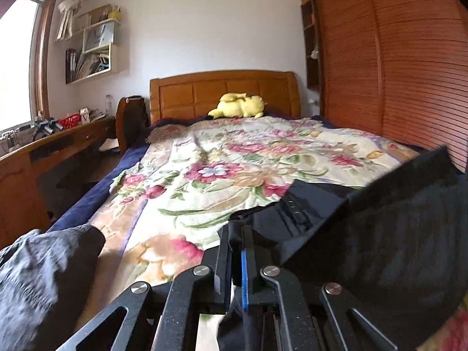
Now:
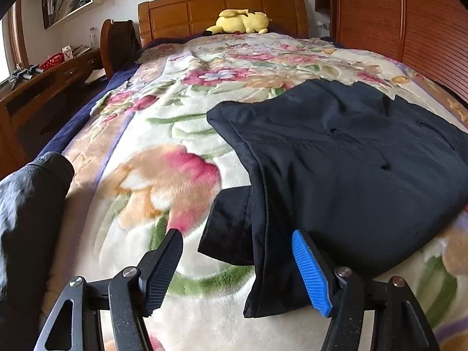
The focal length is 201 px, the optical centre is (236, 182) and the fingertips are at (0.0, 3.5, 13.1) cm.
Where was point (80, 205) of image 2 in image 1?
[110, 264]
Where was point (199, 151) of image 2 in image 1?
[194, 240]
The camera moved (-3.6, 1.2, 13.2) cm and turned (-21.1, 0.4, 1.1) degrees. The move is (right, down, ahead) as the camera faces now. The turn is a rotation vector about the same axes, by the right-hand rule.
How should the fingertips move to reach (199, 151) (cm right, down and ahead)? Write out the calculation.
Same point in image 1: (194, 240)
Lens distortion: too large to triangulate
Depth by eye: about 24.6 cm
Right of the camera = (x - centre x) * depth / focal length = (199 - 236) * 24.6 / 201 = -4.5 cm
Down from the camera = (y - centre y) * depth / focal length = (151 - 182) * 24.6 / 201 = -3.8 cm
Offset = (right, down, depth) - fingertips = (-4.5, -3.8, 24.6) - (0.0, 3.5, 13.1) = (-4.5, -7.3, 11.5) cm
Between the fingers? no
